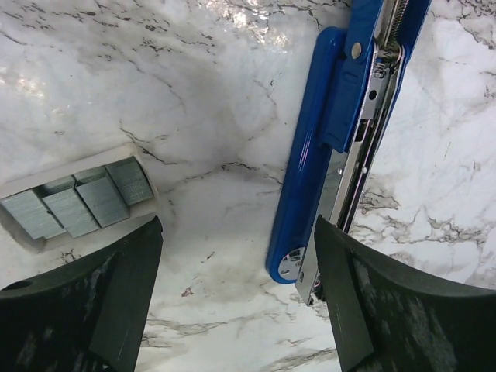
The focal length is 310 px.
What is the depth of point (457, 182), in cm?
22.2
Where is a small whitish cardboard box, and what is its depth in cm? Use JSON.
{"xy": [143, 211], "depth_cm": 14.3}
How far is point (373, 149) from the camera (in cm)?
13.6
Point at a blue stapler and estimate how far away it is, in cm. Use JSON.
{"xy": [359, 61], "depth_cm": 11.7}
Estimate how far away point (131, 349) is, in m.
0.11
